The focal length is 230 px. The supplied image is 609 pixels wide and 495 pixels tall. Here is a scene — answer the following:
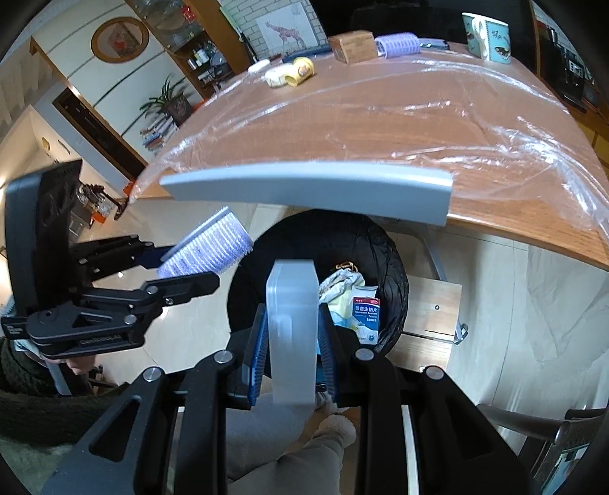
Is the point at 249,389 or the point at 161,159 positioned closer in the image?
the point at 249,389

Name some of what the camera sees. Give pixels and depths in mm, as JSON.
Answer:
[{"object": "medicine box", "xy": [366, 313], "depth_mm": 354}, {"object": "dental floss box", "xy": [292, 327], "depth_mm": 98}]

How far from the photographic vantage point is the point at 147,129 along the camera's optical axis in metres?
1.272

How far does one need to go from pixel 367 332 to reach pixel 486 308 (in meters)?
0.713

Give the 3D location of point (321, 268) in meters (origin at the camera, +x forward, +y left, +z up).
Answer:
(0.430, -0.051, -0.024)

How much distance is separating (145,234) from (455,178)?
233.7 centimetres

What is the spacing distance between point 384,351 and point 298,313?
0.165 metres

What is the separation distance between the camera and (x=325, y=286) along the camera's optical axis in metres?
0.397

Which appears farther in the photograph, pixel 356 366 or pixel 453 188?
pixel 453 188

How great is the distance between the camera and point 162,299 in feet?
0.418

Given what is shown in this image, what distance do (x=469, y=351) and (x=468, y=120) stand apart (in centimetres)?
84.8

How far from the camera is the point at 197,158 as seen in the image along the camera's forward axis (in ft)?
0.901

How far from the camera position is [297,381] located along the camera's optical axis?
0.114m

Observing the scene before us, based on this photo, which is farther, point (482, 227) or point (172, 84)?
point (172, 84)

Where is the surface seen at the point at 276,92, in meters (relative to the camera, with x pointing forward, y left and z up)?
(0.292, 0.026, 0.247)

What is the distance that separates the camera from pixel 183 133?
0.378 metres

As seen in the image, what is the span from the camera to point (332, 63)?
0.288 m

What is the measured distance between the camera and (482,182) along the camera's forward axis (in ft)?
0.356
